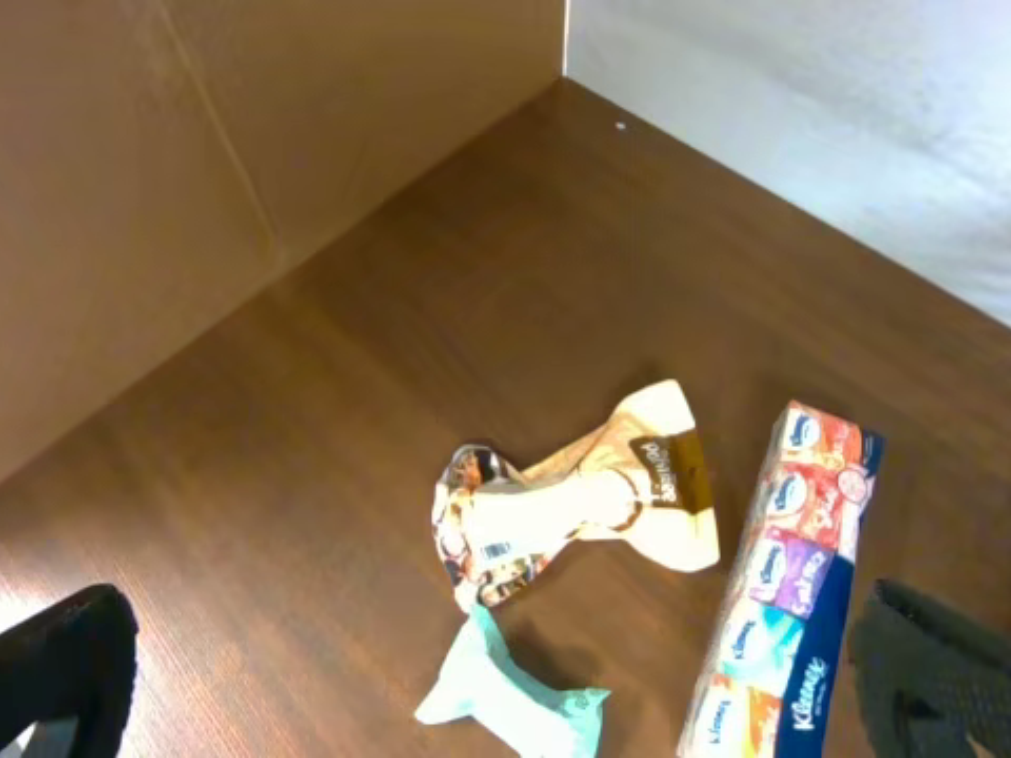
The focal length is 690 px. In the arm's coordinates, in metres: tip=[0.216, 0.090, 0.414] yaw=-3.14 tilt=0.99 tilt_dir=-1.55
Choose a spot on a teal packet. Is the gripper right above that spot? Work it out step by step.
Teal packet: pixel (544, 719)
Going straight down, the gripper lands at: (528, 752)
Offset right in the picture ≈ 0.010 m
Offset up in the picture ≈ 0.017 m
Picture right, in the arm's axes = (cos(yaw), sin(yaw)) = (cos(-3.14), sin(-3.14)) = (-1.000, -0.002)
Picture up, in the arm's axes = (-sin(yaw), cos(yaw)) = (0.002, -1.000)
Move = offset right × picture right + offset up × picture up = 0.010 × (-1.000, -0.002) + 0.017 × (0.002, -1.000) = (-0.010, -0.017) m
Target = tip + move = (0.216, 0.090) + (-0.010, -0.017) = (0.206, 0.073) m
Length of the move = √((-0.010)² + (-0.017)²) = 0.01972 m
Lined up (within 0.02 m)? 0.01972 < 0.02, so yes
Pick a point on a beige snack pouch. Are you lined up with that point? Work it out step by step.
Beige snack pouch: pixel (618, 487)
Going straight down, the gripper lands at: (528, 752)
Offset right in the picture ≈ 0.067 m
Offset up in the picture ≈ 0.176 m
Picture right, in the arm's axes = (cos(yaw), sin(yaw)) = (cos(-3.14), sin(-3.14)) = (-1.000, -0.002)
Picture up, in the arm's axes = (-sin(yaw), cos(yaw)) = (0.002, -1.000)
Move = offset right × picture right + offset up × picture up = 0.067 × (-1.000, -0.002) + 0.176 × (0.002, -1.000) = (-0.067, -0.176) m
Target = tip + move = (0.216, 0.090) + (-0.067, -0.176) = (0.149, -0.086) m
Length of the move = √((-0.067)² + (-0.176)²) = 0.188 m
Lined up (within 0.02 m)? 0.188 ≥ 0.02, so no
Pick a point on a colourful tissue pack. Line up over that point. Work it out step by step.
Colourful tissue pack: pixel (767, 674)
Going straight down, the gripper lands at: (528, 752)
Offset right in the picture ≈ 0.152 m
Offset up in the picture ≈ 0.042 m
Picture right, in the arm's axes = (cos(yaw), sin(yaw)) = (cos(-3.14), sin(-3.14)) = (-1.000, -0.002)
Picture up, in the arm's axes = (-sin(yaw), cos(yaw)) = (0.002, -1.000)
Move = offset right × picture right + offset up × picture up = 0.152 × (-1.000, -0.002) + 0.042 × (0.002, -1.000) = (-0.152, -0.042) m
Target = tip + move = (0.216, 0.090) + (-0.152, -0.042) = (0.064, 0.048) m
Length of the move = √((-0.152)² + (-0.042)²) = 0.158 m
Lined up before the move (within 0.02 m)? 0.158 ≥ 0.02, so no
